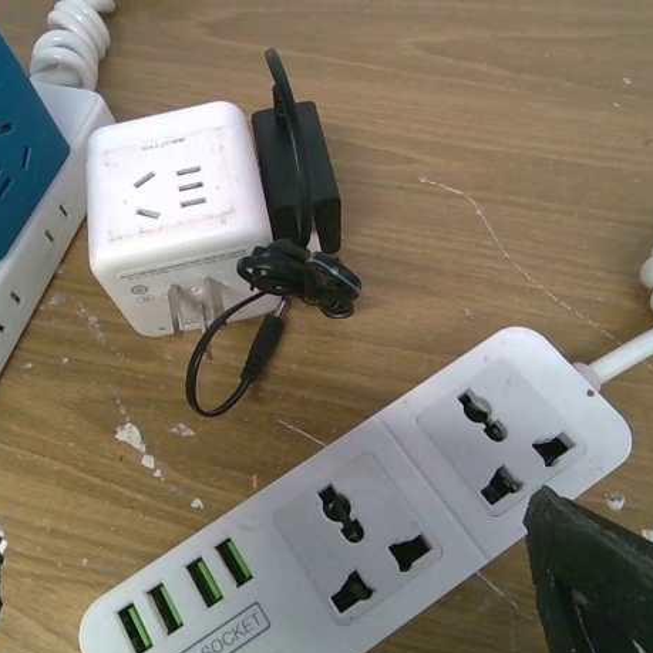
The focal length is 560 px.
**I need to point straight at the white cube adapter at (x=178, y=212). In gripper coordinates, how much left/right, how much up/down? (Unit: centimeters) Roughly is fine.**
Move the gripper 3 cm to the left and 3 cm up.

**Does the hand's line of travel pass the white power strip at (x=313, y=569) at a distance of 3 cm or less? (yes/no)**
No.

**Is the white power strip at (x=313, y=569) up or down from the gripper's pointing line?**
To aim directly at the white power strip at (x=313, y=569), the end effector must shift, in its own frame, down.

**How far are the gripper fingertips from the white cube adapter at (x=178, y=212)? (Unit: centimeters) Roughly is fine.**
roughly 11 cm

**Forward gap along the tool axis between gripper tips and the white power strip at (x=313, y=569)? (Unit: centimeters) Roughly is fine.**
Roughly 3 cm ahead of the tips.

